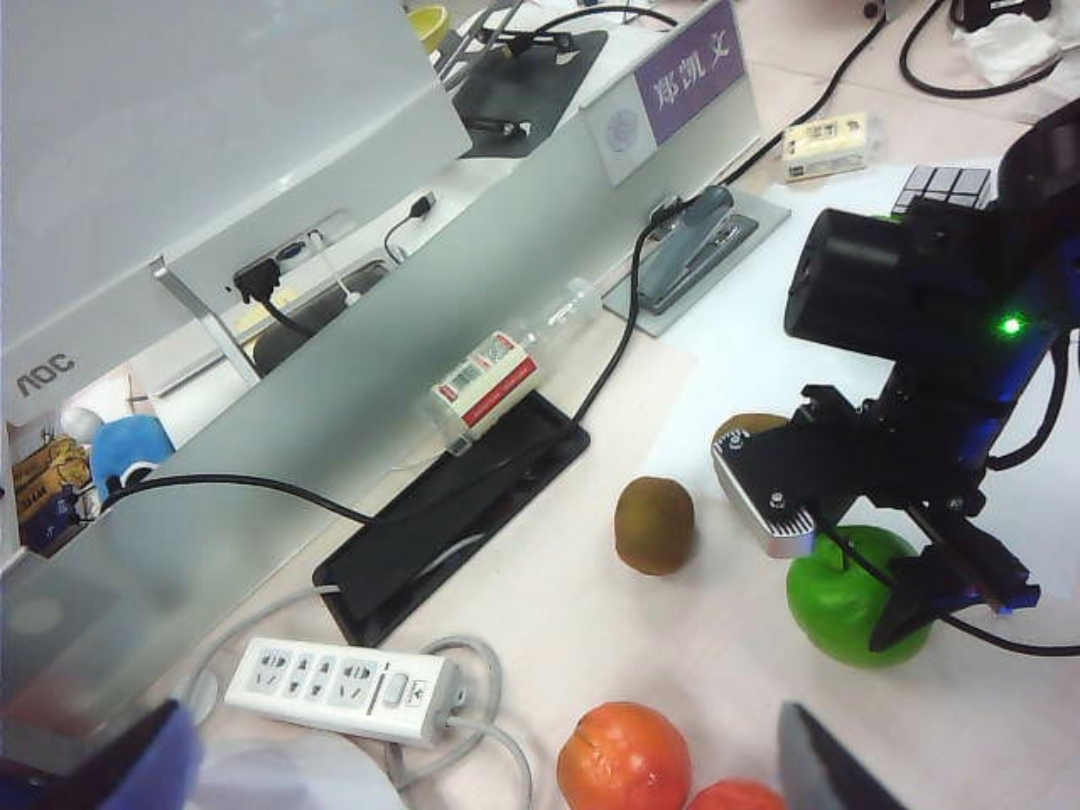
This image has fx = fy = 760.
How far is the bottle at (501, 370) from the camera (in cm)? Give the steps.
Physical size ≈ 19.5 cm
Endpoints: (439, 427), (592, 288)
Apparent size = √((592 - 439)² + (427 - 288)²) = 207 px
Depth = focal length × physical size / apparent size = 760 × 19.5 / 207 = 71.6 cm
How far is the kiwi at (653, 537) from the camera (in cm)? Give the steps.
Physical size ≈ 6.8 cm
Endpoints: (653, 478), (653, 574)
Apparent size = 574 - 478 = 96 px
Depth = focal length × physical size / apparent size = 760 × 6.8 / 96 = 53.8 cm
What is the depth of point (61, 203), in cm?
64.7
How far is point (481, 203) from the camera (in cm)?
65.3
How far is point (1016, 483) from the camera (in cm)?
50.8
